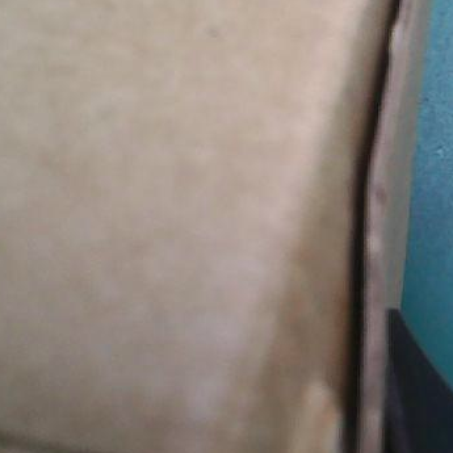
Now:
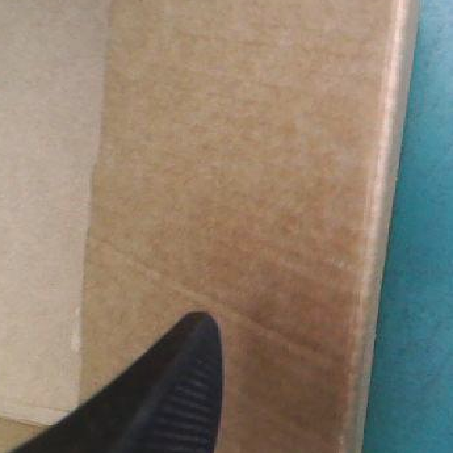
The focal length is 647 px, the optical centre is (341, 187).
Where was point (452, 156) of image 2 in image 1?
out of view
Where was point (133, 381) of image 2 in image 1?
on the gripper
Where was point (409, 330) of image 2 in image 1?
out of view
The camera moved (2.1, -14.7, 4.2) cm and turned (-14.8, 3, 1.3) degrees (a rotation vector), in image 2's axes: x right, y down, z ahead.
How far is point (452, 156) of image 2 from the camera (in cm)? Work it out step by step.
Match in image 1: out of view, so can't triangulate
Depth ≈ 23.4 cm
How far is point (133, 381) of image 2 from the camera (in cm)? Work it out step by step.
Match in image 1: it moves with the camera, so can't triangulate
Depth ≈ 9.2 cm
